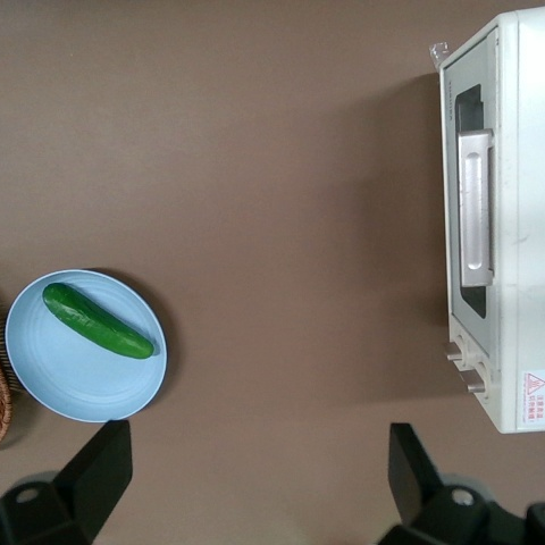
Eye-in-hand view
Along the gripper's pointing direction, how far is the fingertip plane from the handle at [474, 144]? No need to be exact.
22 centimetres
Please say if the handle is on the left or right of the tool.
right
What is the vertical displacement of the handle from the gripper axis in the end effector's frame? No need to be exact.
up 13 centimetres
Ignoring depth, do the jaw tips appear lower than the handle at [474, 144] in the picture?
yes
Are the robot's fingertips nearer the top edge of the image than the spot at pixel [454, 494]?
yes
